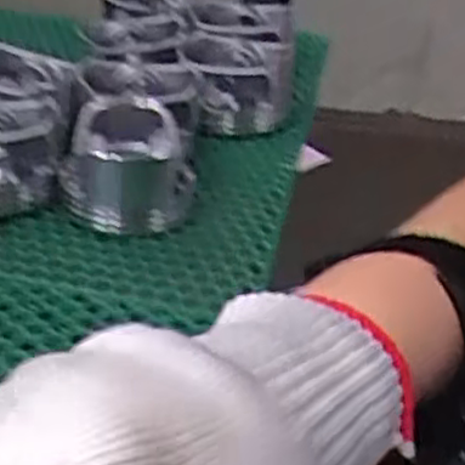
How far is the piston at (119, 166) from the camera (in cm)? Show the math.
Edge pixels: (129, 95), (129, 236)
Actual span ~ 8.0 cm
Span in pixels = 236 - 95 = 141 px
Focal length ~ 840 px
Depth = focal length * actual span / span in pixels = 840 * 8.0 / 141 = 47.7 cm
